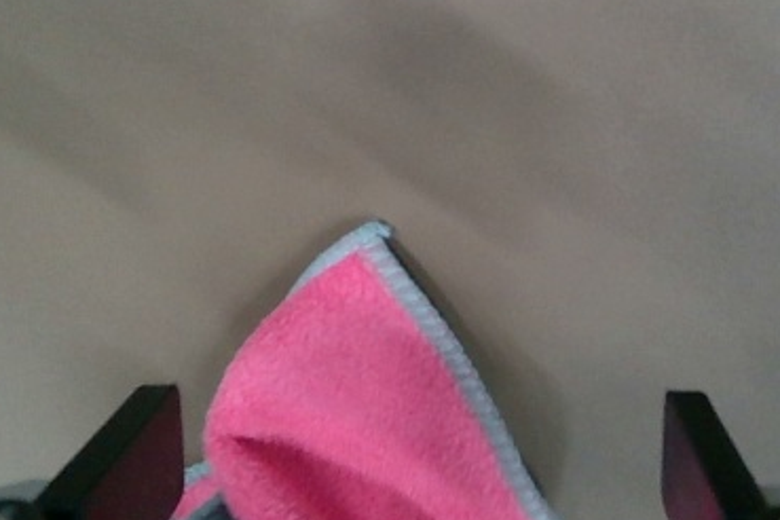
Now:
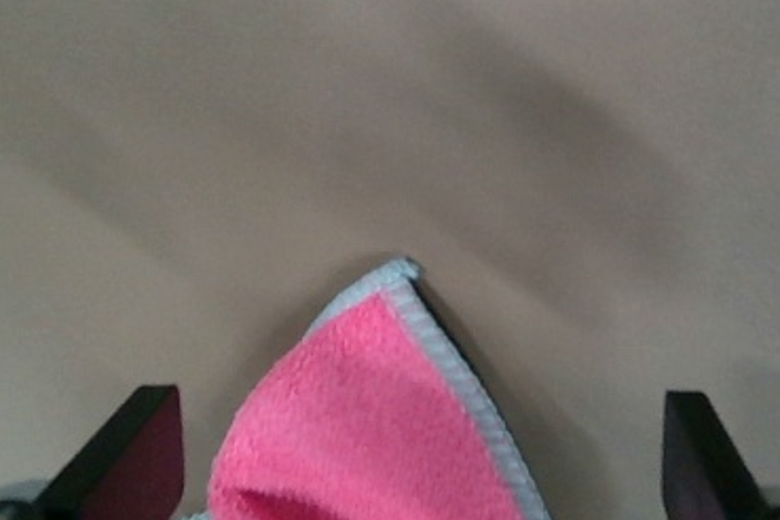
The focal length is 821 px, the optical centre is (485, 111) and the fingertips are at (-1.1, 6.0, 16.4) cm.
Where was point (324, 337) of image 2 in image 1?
[308, 293]
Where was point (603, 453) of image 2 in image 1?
[555, 382]
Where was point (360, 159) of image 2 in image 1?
[334, 133]
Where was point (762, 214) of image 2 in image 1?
[688, 169]
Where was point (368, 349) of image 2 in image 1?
[349, 301]
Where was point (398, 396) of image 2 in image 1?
[376, 343]
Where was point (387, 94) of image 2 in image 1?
[357, 74]
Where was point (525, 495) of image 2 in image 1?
[490, 423]
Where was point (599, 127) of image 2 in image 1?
[547, 99]
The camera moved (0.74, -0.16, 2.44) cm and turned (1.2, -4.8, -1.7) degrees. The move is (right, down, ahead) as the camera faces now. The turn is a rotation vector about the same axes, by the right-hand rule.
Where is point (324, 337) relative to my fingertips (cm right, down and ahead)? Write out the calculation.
In image 1: (308, 293)
Lens distortion: small
Without the rotation = (308, 293) rotated by (-1.2, 4.8, 1.7) degrees = (373, 304)
Disparity in x = 373 - 324 = 49 px
Pixels from centre = 373 - 485 = -112 px
Depth = (focal length * move right - pixels from centre * move ahead) / disparity = (821 * 0.74 - (-112) * 2.44) / 49 = (607.54 - (-273.28)) / 49 = 880.82 / 49 = 18.0 cm
Right of the camera = (x - centre x) * depth / focal length = (324 - 485) * 18.0 / 821 = -3.5 cm
Down from the camera = (y - centre y) * depth / focal length = (337 - 111) * 18.0 / 821 = 5.0 cm
Offset = (right, down, depth) - fingertips = (-3.5, 5.0, 18.0) - (-1.1, 6.0, 16.4) = (-2.4, -1.0, 1.6) cm
Between the fingers? no
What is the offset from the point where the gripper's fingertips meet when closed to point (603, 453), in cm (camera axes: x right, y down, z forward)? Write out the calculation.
In image 1: (555, 382)
Lens distortion: small
Without the rotation = (555, 382) rotated by (-1.2, 4.8, 1.7) degrees = (617, 407)
Disparity in y = 407 - 453 = -46 px
Pixels from centre = 407 - 111 = 296 px
Depth = (focal length * move down - pixels from centre * move ahead) / disparity = (821 * (-0.16) - 296 * 2.44) / (-46) = (-131.36 - 722.24) / (-46) = -853.6 / (-46) = 18.6 cm
Right of the camera = (x - centre x) * depth / focal length = (603 - 485) * 18.6 / 821 = 2.7 cm
Down from the camera = (y - centre y) * depth / focal length = (453 - 111) * 18.6 / 821 = 7.7 cm
Offset = (right, down, depth) - fingertips = (2.7, 7.7, 18.6) - (-1.1, 6.0, 16.4) = (3.8, 1.7, 2.2) cm
Between the fingers? no
